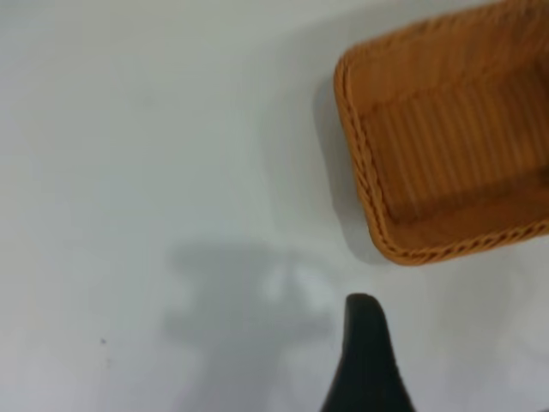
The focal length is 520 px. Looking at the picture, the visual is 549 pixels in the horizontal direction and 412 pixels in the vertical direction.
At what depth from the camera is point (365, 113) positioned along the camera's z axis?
538 millimetres

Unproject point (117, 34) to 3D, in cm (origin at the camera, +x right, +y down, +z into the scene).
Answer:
(-16.8, -18.3, 54.6)

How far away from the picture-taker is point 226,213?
537mm

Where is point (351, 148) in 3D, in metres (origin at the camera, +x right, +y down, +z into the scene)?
(0.066, -0.059, 0.492)

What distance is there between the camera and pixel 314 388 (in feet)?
0.288

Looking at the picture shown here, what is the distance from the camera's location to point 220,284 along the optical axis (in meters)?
0.530

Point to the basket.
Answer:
(357, 163)

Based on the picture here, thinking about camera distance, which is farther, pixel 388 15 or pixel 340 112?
pixel 388 15

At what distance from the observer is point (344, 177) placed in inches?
21.52

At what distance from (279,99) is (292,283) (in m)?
0.193

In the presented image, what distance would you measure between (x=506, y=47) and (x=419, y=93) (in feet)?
0.297

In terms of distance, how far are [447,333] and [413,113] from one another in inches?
8.96

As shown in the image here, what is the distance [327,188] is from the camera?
0.545m

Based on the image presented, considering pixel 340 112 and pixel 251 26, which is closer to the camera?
pixel 340 112

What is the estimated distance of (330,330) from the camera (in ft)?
0.349

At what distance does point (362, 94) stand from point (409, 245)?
15.8cm

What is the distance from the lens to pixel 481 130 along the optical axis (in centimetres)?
54.5
